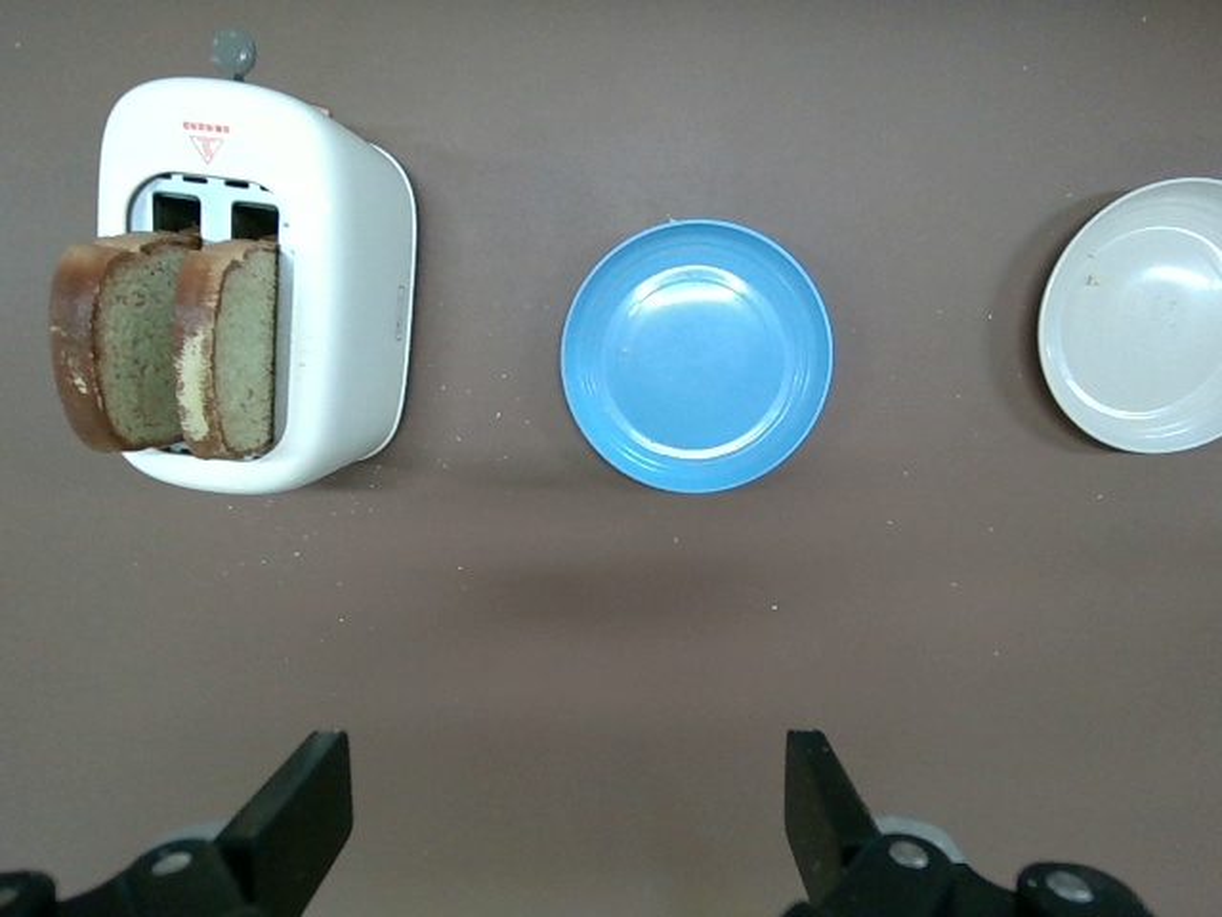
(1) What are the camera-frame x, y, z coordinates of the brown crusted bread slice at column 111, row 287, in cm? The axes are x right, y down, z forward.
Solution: -23.0, -8.1, 33.3
